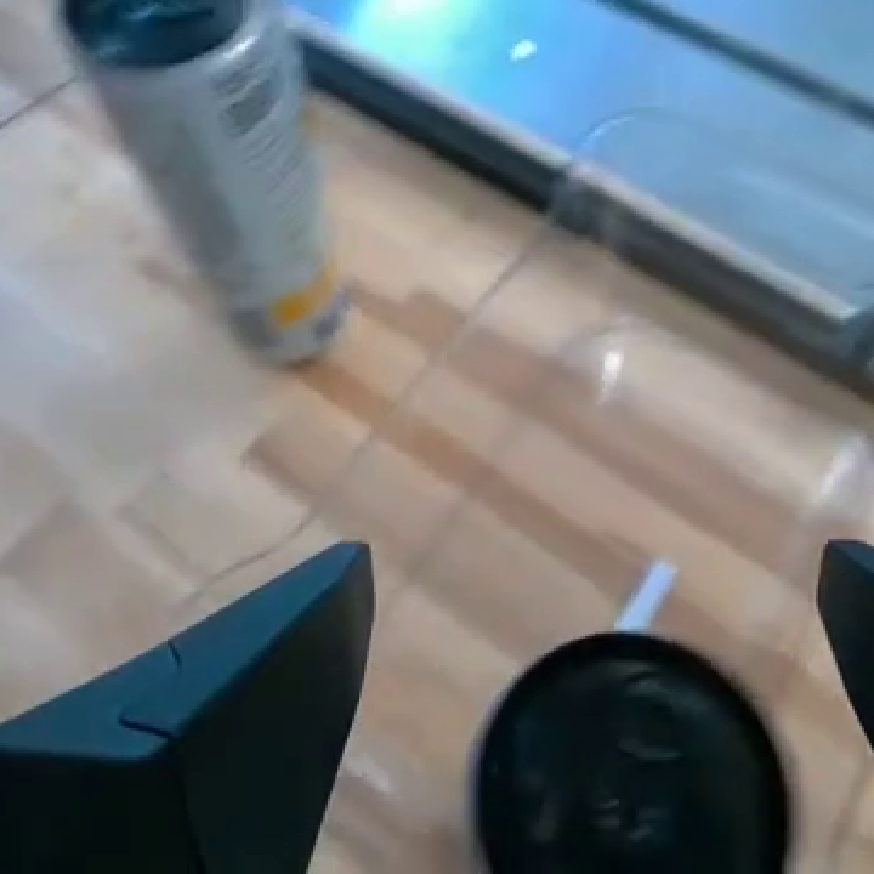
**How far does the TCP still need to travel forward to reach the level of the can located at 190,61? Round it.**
About 14 centimetres, forward only.

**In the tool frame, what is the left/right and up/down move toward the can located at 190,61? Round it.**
11 centimetres left and 8 centimetres up, then it's aligned.

